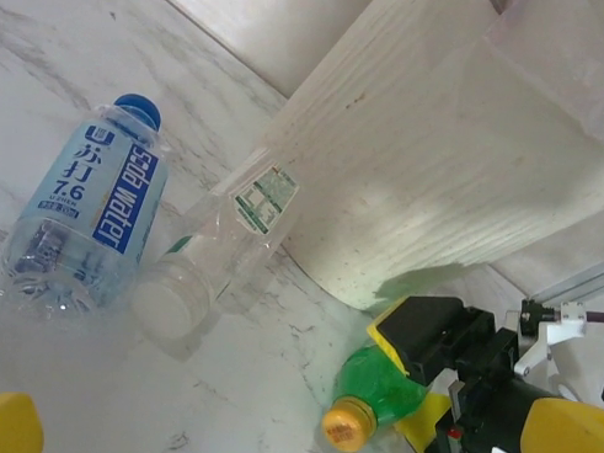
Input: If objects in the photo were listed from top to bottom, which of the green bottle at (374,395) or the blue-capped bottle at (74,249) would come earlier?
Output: The blue-capped bottle.
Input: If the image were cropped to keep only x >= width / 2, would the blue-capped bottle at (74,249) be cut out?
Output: Yes.
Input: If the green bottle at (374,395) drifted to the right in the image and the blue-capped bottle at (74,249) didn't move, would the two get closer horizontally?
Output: No.
